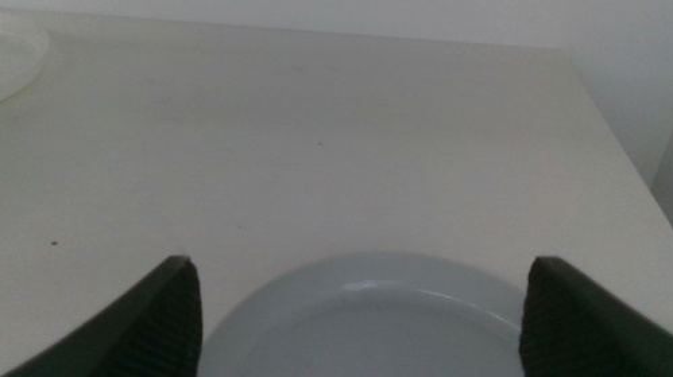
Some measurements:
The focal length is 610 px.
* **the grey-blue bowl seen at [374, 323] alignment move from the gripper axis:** right: 0.01 m, down: 0.12 m
